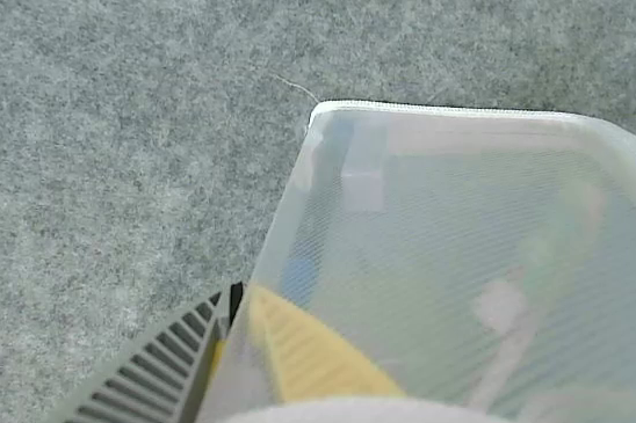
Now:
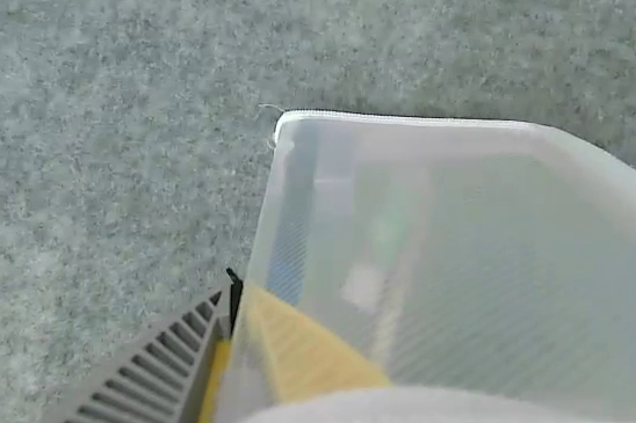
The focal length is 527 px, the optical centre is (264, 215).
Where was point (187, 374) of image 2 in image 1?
on the gripper
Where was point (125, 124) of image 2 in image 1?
[292, 72]
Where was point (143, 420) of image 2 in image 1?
on the gripper
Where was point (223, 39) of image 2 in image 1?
out of view
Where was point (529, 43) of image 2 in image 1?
out of view
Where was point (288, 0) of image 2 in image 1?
out of view
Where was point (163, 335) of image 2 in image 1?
on the gripper
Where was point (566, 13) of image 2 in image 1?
out of view
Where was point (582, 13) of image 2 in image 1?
out of view
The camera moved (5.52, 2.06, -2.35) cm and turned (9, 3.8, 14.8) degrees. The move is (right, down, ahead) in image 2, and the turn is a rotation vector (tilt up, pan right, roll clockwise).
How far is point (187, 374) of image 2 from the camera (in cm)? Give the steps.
Same point in image 1: it moves with the camera, so can't triangulate
Estimated depth ≈ 7.6 cm
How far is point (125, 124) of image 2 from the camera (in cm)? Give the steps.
Same point in image 1: (292, 72)
Lens distortion: small
Without the rotation = (292, 72) rotated by (-9, -3.8, -14.8) degrees = (231, 159)
Parallax in x = 231 − 125 = 106 px
Pixels from centre = 231 − 264 = -33 px
Depth = (focal length × move right − pixels from centre × move ahead) / parallax = (527 × 5.52 − (-33) × (-2.35)) / 106 = (2909.04 − 77.55) / 106 = 2831.49 / 106 = 26.7 cm
